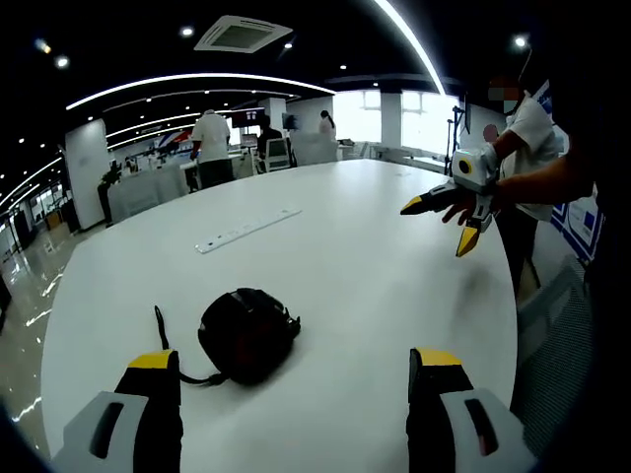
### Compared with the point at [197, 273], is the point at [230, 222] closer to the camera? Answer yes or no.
No.

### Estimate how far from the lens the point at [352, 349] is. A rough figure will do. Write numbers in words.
Twenty-one centimetres.

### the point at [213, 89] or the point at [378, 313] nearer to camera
The point at [378, 313].

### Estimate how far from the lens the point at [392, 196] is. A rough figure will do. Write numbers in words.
Seventy-two centimetres.

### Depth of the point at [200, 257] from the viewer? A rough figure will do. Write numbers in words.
Thirty-nine centimetres.

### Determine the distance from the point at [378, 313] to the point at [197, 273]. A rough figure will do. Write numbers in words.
Thirty-one centimetres.

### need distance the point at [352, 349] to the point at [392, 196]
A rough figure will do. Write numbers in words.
Sixty-six centimetres.

